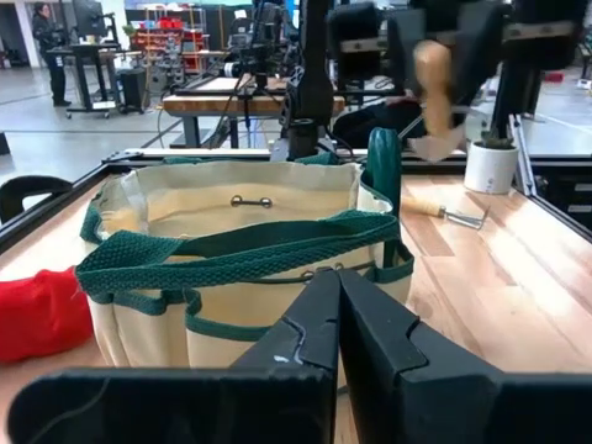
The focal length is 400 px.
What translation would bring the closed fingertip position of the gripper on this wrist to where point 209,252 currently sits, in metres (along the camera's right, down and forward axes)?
(-0.056, -0.005, 0.095)

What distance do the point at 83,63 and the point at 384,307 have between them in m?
5.066

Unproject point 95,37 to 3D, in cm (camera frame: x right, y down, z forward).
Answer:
(-210.1, -193.3, 420.1)

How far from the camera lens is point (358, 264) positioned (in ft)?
0.712

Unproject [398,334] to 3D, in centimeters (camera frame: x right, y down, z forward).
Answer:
(1.8, 1.9, 6.8)

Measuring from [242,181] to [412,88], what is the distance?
147 mm

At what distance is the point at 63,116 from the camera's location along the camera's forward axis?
4.456 meters

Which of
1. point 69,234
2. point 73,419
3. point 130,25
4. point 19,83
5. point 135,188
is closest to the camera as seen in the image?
point 73,419

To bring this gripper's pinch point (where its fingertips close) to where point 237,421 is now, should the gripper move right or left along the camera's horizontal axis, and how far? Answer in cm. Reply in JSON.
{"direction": "left", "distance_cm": 1.7}

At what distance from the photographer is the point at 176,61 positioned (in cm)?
414.3

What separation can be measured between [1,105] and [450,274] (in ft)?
17.893

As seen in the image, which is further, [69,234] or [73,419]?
[69,234]

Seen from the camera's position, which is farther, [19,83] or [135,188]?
[19,83]

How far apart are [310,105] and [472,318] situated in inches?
17.50

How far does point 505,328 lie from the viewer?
1.174 feet

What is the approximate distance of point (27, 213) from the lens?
575 millimetres

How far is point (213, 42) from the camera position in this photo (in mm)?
4036

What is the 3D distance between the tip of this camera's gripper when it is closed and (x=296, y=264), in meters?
0.074

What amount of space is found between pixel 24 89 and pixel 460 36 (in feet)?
18.017

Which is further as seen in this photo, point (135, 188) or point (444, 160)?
point (444, 160)

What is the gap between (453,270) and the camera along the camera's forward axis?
450 mm

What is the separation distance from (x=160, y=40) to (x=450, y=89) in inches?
176.51

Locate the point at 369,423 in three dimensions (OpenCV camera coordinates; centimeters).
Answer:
(1.4, 3.8, 7.4)

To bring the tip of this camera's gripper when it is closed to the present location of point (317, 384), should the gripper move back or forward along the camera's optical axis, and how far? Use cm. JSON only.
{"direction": "back", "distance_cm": 7.3}

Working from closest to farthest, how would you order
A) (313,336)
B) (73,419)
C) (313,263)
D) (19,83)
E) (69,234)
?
(73,419) → (313,336) → (313,263) → (69,234) → (19,83)

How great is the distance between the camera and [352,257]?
8.32 inches

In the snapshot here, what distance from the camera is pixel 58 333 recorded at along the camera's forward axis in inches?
12.60
